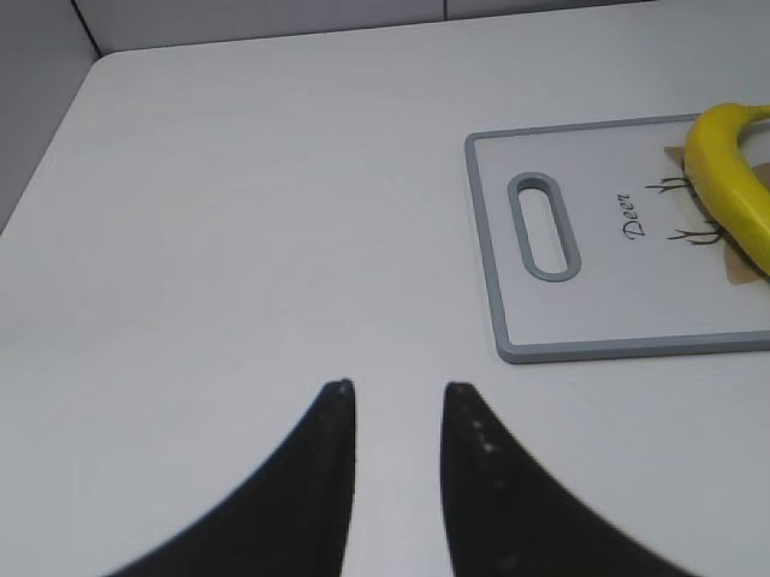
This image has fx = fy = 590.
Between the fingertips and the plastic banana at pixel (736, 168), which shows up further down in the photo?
the fingertips
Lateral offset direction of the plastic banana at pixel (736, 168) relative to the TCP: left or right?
right
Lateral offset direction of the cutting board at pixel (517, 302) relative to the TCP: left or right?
right
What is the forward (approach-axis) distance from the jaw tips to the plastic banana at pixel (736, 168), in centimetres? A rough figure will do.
approximately 31 centimetres
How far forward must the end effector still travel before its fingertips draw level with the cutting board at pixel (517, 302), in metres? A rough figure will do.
approximately 0.26 metres
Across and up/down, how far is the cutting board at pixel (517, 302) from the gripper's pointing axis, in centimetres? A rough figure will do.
right by 9 centimetres / down by 9 centimetres
